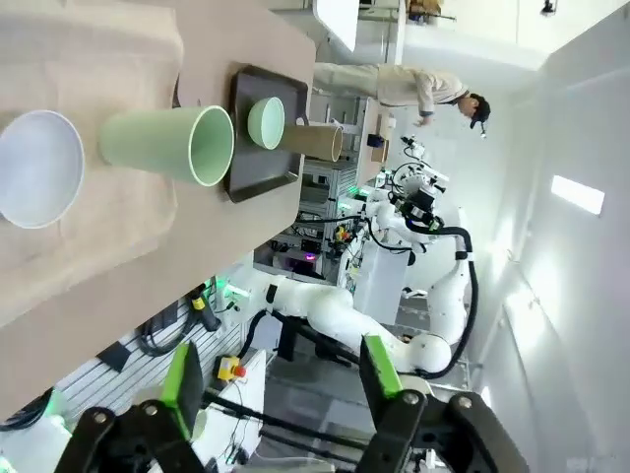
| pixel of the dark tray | x=246, y=172 |
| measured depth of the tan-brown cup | 83.4 centimeters |
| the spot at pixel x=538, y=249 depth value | 304.0 centimeters |
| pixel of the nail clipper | No nail clipper in this image |
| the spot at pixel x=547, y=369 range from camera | 225.5 centimeters |
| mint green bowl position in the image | x=265, y=123 |
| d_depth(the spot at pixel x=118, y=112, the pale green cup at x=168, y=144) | 6.1 centimeters |
